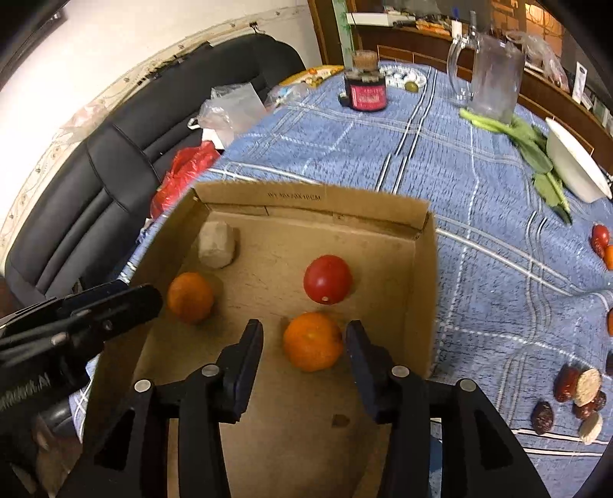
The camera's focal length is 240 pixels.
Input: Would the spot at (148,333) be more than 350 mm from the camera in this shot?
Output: No
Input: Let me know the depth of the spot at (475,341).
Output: 11.7 cm
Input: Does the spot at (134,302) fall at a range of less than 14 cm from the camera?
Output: Yes
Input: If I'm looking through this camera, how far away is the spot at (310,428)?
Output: 11.7 cm
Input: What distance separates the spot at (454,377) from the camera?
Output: 11.4 cm
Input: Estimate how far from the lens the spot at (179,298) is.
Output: 14.3 cm
